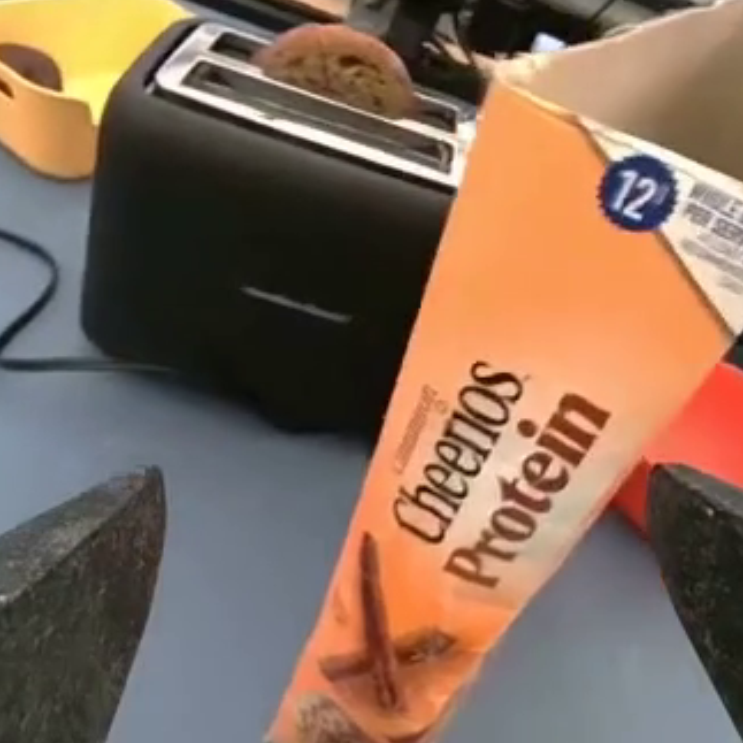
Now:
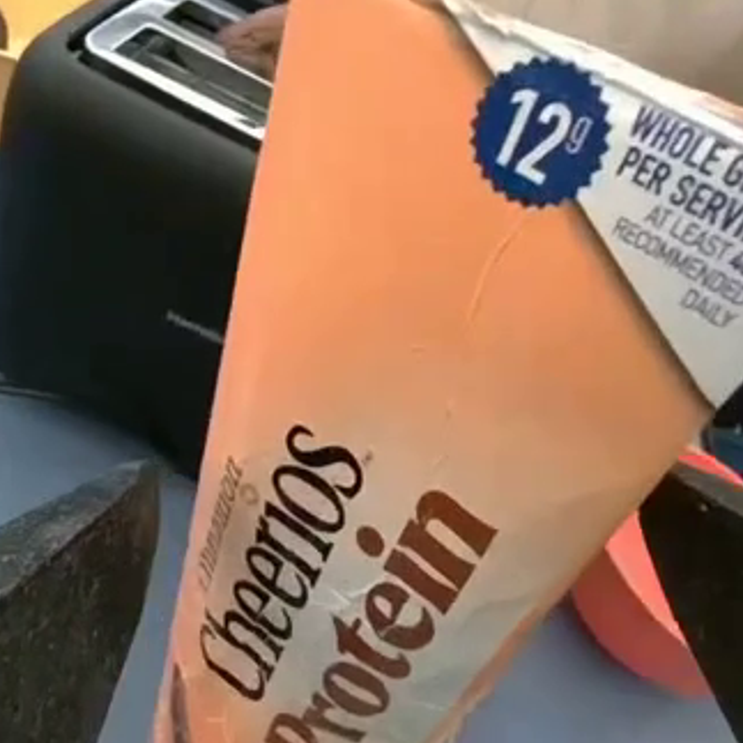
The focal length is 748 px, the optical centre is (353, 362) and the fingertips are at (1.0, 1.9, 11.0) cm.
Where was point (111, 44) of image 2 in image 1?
[177, 79]
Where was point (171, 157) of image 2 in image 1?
[239, 165]
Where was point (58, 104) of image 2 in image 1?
[144, 135]
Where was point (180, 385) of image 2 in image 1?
[265, 350]
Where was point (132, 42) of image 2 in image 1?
[189, 74]
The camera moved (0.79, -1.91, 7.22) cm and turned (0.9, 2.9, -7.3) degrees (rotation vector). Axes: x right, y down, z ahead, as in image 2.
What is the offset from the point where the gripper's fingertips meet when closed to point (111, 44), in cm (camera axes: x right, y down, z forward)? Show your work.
Match in image 1: (177, 79)
Lens distortion: small
With the camera's turn undone = (177, 79) rotated by (-0.9, -2.9, 7.3) degrees = (175, 66)
Parallax in x = 175 - 111 = 64 px
Pixels from centre = 175 - 353 = -178 px
Depth = (focal length × move right - pixels from centre × move ahead) / parallax = (748 × 0.79 - (-178) × 7.22) / 64 = (590.92 - (-1285.16)) / 64 = 1876.08 / 64 = 29.3 cm
Right of the camera = (x - centre x) × depth / focal length = (111 - 353) × 29.3 / 748 = -9.5 cm
Down from the camera = (y - centre y) × depth / focal length = (44 - 362) × 29.3 / 748 = -12.5 cm
Offset = (right, down, depth) - fingertips = (-9.5, -12.5, 29.3) - (1.0, 1.9, 11.0) = (-10.5, -14.4, 18.3) cm
Between the fingers? no
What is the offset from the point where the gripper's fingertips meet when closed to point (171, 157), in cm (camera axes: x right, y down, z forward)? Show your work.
Match in image 1: (239, 165)
Lens distortion: small
With the camera's turn undone = (239, 165) rotated by (-0.9, -2.9, 7.3) degrees = (226, 161)
Parallax in x = 226 - 171 = 55 px
Pixels from centre = 226 - 353 = -127 px
Depth = (focal length × move right - pixels from centre × move ahead) / parallax = (748 × 0.79 - (-127) × 7.22) / 55 = (590.92 - (-916.94)) / 55 = 1507.86 / 55 = 27.4 cm
Right of the camera = (x - centre x) × depth / focal length = (171 - 353) × 27.4 / 748 = -6.7 cm
Down from the camera = (y - centre y) × depth / focal length = (157 - 362) × 27.4 / 748 = -7.5 cm
Offset = (right, down, depth) - fingertips = (-6.7, -7.5, 27.4) - (1.0, 1.9, 11.0) = (-7.7, -9.4, 16.4) cm
Between the fingers? no
